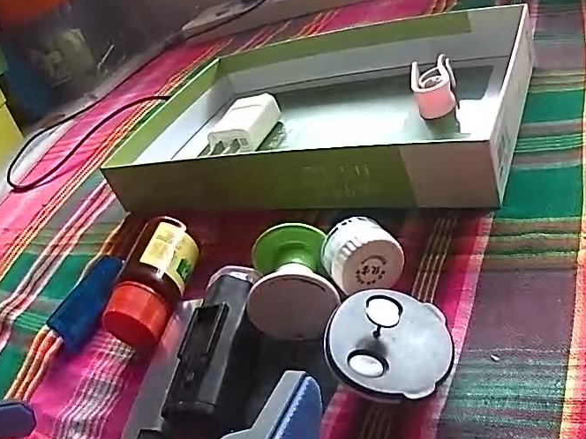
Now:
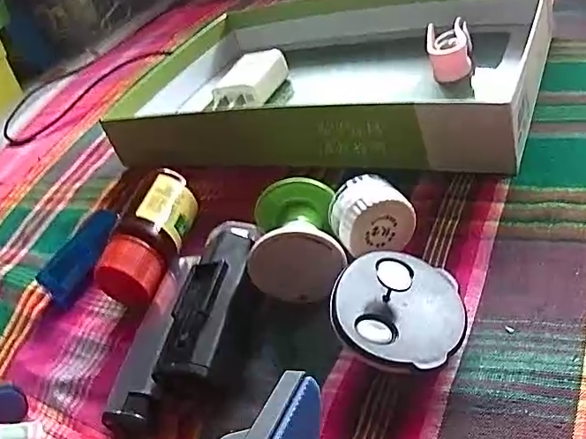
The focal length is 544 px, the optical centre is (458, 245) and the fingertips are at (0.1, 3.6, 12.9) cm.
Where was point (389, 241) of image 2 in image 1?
[379, 279]
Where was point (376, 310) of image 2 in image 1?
[367, 346]
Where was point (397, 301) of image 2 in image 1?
[387, 337]
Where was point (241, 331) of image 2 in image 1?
[243, 370]
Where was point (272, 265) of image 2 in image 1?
[269, 307]
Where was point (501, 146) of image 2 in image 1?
[483, 182]
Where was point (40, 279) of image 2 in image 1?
[50, 324]
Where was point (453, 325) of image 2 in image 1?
[441, 356]
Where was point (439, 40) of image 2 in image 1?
[423, 78]
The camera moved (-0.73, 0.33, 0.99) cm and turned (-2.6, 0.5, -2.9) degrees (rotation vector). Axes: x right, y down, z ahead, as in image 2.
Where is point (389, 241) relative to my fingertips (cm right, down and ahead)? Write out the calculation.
Match in image 1: (379, 279)
Lens distortion: small
Without the rotation = (379, 279) rotated by (2.6, -0.5, 2.9) degrees = (373, 250)
Disparity in x = 373 − 389 = -16 px
Pixels from centre = 373 − 458 = -85 px
Depth = (focal length × move right − pixels from centre × move ahead) ÷ disparity = (544 × (-0.73) − (-85) × 0.99) ÷ (-16) = (-397.12 − (-84.15)) ÷ (-16) = -312.97 ÷ (-16) = 19.6 cm
Right of the camera = (x − centre x) × depth ÷ focal length = (389 − 458) × 19.6 ÷ 544 = -2.5 cm
Down from the camera = (y − centre y) × depth ÷ focal length = (241 − 245) × 19.6 ÷ 544 = -0.1 cm
Offset = (right, down, depth) − fingertips = (-2.5, -0.1, 19.6) − (0.1, 3.6, 12.9) = (-2.6, -3.7, 6.7) cm
Between the fingers? no
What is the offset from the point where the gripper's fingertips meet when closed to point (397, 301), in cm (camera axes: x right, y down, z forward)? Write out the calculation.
Match in image 1: (387, 337)
Lens distortion: too large to triangulate
Estimated depth ≈ 15.9 cm
Right of the camera = (x − centre x) × depth ÷ focal length = (397 − 458) × 15.9 ÷ 544 = -1.8 cm
Down from the camera = (y − centre y) × depth ÷ focal length = (301 − 245) × 15.9 ÷ 544 = 1.6 cm
Offset = (right, down, depth) − fingertips = (-1.8, 1.6, 15.9) − (0.1, 3.6, 12.9) = (-1.9, -2.0, 3.0) cm
Between the fingers? no
